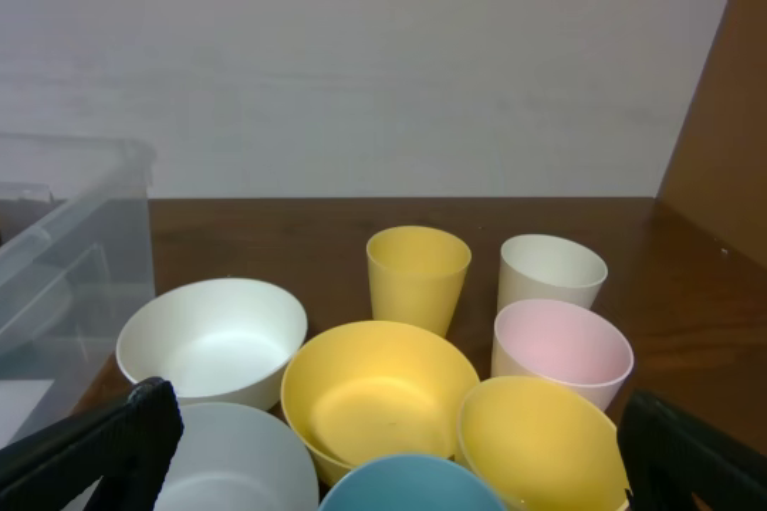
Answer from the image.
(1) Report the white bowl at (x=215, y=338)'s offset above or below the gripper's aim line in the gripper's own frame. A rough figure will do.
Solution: Down 14 cm
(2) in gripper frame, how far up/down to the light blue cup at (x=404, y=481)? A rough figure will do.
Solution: Down 10 cm
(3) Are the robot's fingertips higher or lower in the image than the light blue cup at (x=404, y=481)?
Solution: Higher
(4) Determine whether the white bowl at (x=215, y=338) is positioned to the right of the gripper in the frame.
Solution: No
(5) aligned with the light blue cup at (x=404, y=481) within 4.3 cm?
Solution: No
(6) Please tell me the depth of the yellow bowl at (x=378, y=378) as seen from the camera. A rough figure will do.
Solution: About 33 cm
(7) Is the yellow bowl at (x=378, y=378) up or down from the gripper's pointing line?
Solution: Down
